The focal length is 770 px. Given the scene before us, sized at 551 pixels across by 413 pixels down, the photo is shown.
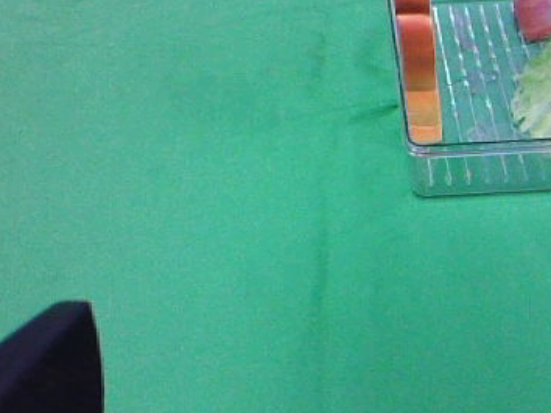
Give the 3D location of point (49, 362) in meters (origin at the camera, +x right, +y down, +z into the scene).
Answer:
(-0.029, 0.020, 0.105)

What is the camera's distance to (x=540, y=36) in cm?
49.9

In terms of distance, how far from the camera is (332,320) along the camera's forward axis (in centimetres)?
39.7

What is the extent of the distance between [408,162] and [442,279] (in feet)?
0.213

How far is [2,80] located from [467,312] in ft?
1.124

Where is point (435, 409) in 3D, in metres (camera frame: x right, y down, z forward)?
(0.075, 0.095, 0.365)

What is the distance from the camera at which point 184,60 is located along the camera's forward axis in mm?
526

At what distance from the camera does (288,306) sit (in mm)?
405

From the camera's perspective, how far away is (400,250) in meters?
0.418

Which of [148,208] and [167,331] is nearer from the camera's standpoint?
[167,331]

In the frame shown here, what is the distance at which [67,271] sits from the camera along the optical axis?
0.433m

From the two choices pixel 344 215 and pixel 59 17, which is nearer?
pixel 344 215

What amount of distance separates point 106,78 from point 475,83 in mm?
245

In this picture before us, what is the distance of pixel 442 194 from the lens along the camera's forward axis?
0.431 meters

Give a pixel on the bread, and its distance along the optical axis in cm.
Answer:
(411,2), 36.5 cm

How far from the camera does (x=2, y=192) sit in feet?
1.546

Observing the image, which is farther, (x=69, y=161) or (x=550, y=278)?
(x=69, y=161)

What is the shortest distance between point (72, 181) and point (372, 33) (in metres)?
0.221
